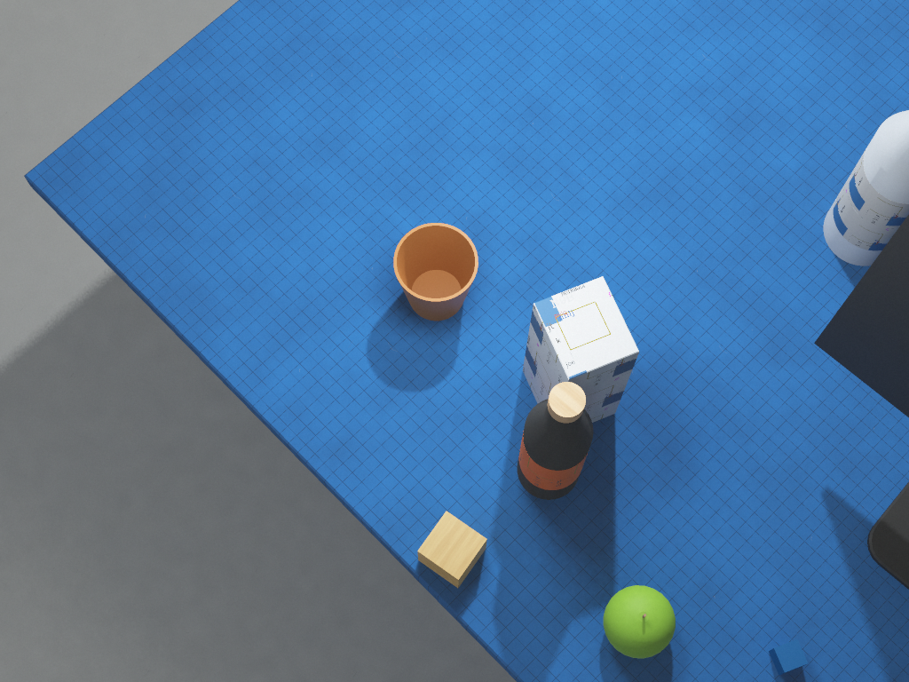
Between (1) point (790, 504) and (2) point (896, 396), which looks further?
(1) point (790, 504)

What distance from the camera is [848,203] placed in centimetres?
139.0

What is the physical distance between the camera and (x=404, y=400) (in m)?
1.42

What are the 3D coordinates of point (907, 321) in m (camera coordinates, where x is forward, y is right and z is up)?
(1.153, 0.359, 0.015)

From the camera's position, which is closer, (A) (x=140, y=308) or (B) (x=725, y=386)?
(B) (x=725, y=386)

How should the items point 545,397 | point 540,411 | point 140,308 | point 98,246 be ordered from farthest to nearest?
1. point 140,308
2. point 98,246
3. point 545,397
4. point 540,411

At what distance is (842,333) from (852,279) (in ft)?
0.75

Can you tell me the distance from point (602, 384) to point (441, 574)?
0.24 metres

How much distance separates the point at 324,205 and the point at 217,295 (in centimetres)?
14.2

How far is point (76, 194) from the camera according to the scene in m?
1.49

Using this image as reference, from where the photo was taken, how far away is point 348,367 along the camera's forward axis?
4.680ft

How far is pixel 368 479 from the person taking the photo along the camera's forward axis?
1.39 m

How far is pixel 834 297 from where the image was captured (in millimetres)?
1453

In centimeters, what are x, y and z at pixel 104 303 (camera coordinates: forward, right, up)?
(218.1, -52.4, 5.6)

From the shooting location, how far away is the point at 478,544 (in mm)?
1324

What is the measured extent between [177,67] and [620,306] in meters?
0.53

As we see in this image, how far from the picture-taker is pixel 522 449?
4.279ft

